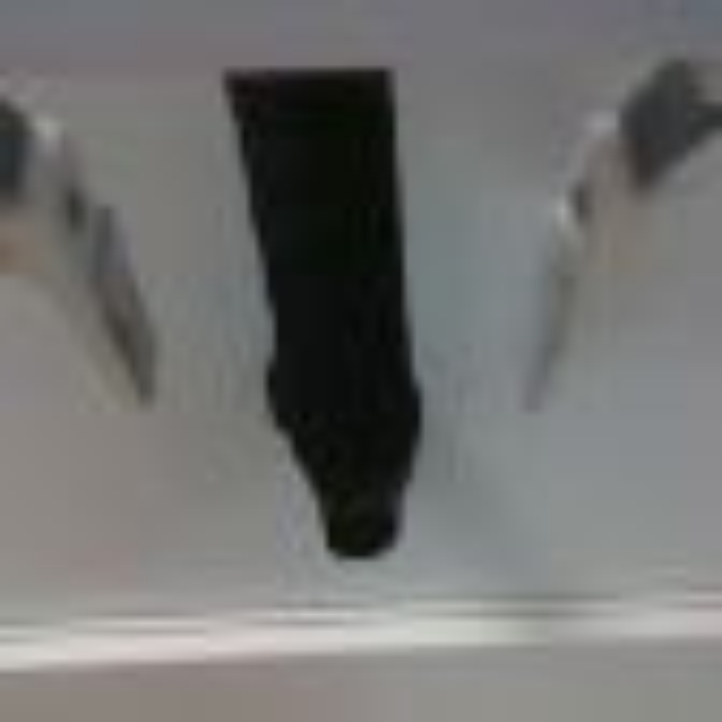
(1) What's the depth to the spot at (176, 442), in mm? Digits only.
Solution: 328
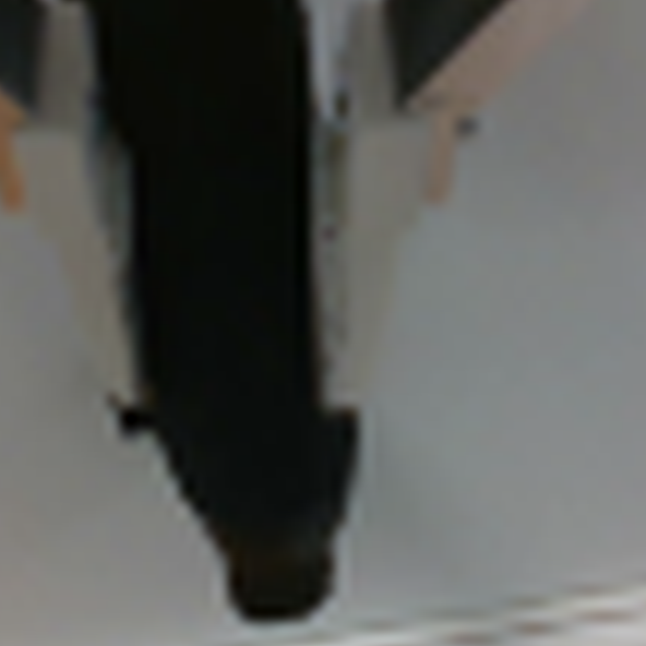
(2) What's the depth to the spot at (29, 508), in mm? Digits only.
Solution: 323
